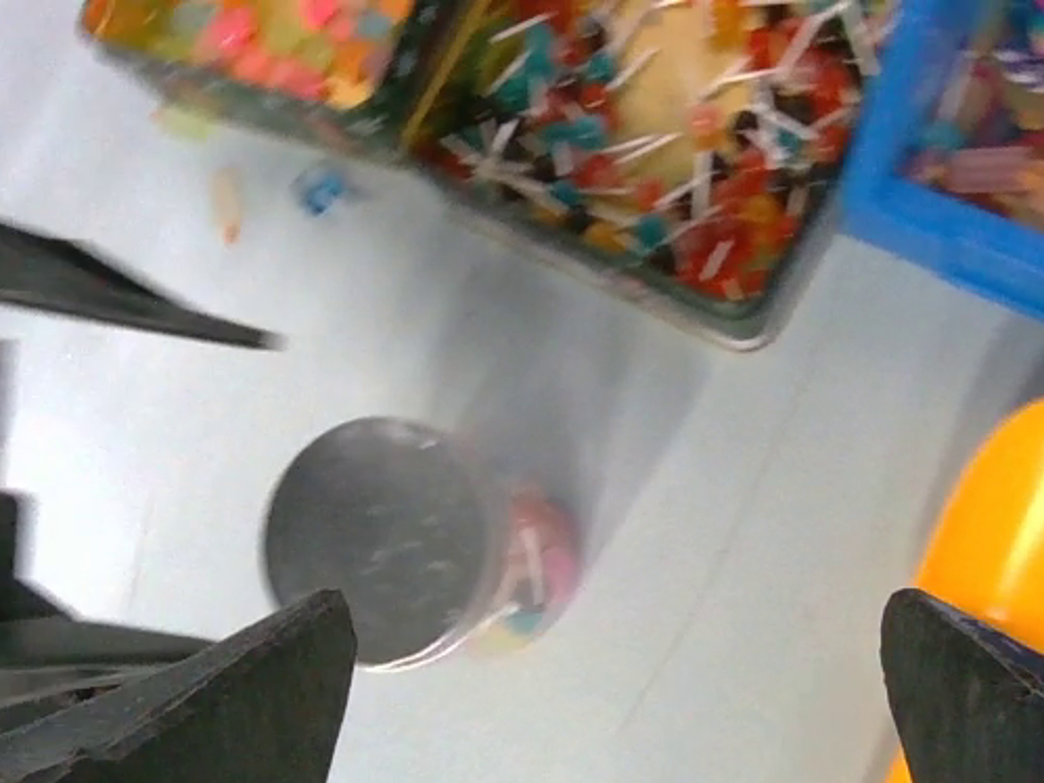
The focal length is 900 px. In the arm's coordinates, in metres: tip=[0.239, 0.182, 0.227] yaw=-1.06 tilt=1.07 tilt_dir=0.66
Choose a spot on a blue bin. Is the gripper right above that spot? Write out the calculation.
Blue bin: pixel (1017, 266)
Where the gripper would land: (762, 634)
Offset right in the picture ≈ 0.095 m
Offset up in the picture ≈ 0.121 m
Picture right, in the arm's axes = (cos(yaw), sin(yaw)) = (cos(-1.06), sin(-1.06)) = (0.489, -0.872)
Picture up, in the arm's axes = (-sin(yaw), cos(yaw)) = (0.872, 0.489)
Move = offset right * picture right + offset up * picture up = 0.095 * (0.489, -0.872) + 0.121 * (0.872, 0.489) = (0.152, -0.024) m
Target = tip + move = (0.239, 0.182) + (0.152, -0.024) = (0.391, 0.158) m
Distance to move = sqrt(0.152^2 + (-0.024)^2) = 0.154 m
Lined up (within 0.02 m)? 0.154 >= 0.02, so no
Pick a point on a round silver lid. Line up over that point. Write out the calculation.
Round silver lid: pixel (383, 524)
Where the gripper would land: (762, 634)
Offset right in the picture ≈ -0.110 m
Offset up in the picture ≈ 0.034 m
Picture right, in the arm's axes = (cos(yaw), sin(yaw)) = (cos(-1.06), sin(-1.06)) = (0.489, -0.872)
Picture up, in the arm's axes = (-sin(yaw), cos(yaw)) = (0.872, 0.489)
Move = offset right * picture right + offset up * picture up = -0.110 * (0.489, -0.872) + 0.034 * (0.872, 0.489) = (-0.024, 0.113) m
Target = tip + move = (0.239, 0.182) + (-0.024, 0.113) = (0.215, 0.295) m
Distance to move = sqrt((-0.024)^2 + 0.113^2) = 0.116 m
Lined up before moving (within 0.02 m)? 0.116 >= 0.02, so no
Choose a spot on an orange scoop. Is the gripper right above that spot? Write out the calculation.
Orange scoop: pixel (1042, 513)
Where the gripper would land: (762, 634)
Offset right in the picture ≈ 0.098 m
Offset up in the picture ≈ 0.038 m
Picture right, in the arm's axes = (cos(yaw), sin(yaw)) = (cos(-1.06), sin(-1.06)) = (0.489, -0.872)
Picture up, in the arm's axes = (-sin(yaw), cos(yaw)) = (0.872, 0.489)
Move = offset right * picture right + offset up * picture up = 0.098 * (0.489, -0.872) + 0.038 * (0.872, 0.489) = (0.081, -0.067) m
Target = tip + move = (0.239, 0.182) + (0.081, -0.067) = (0.320, 0.115) m
Distance to move = sqrt(0.081^2 + (-0.067)^2) = 0.105 m
Lined up (within 0.02 m)? 0.105 >= 0.02, so no
